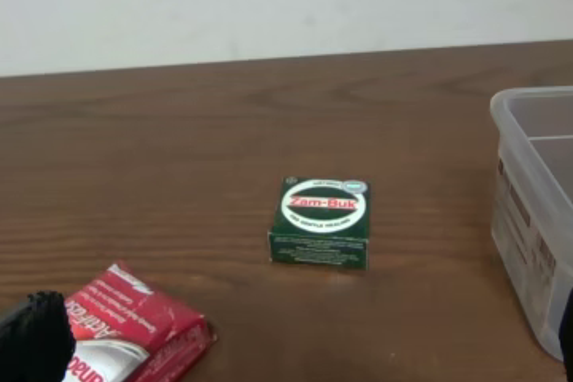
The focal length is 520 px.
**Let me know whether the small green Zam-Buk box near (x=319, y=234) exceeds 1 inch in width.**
yes

